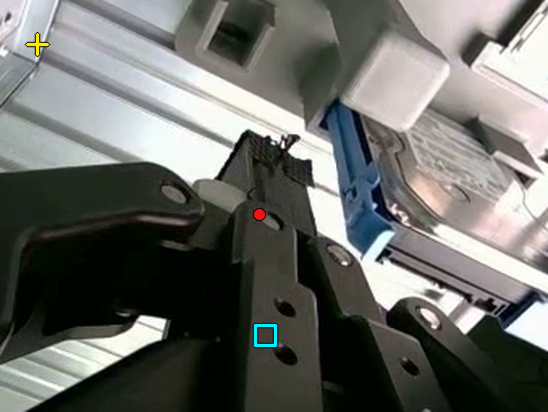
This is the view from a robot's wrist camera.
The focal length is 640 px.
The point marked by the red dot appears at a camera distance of 0.13 m.
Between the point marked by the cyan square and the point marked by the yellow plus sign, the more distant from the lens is the point marked by the yellow plus sign.
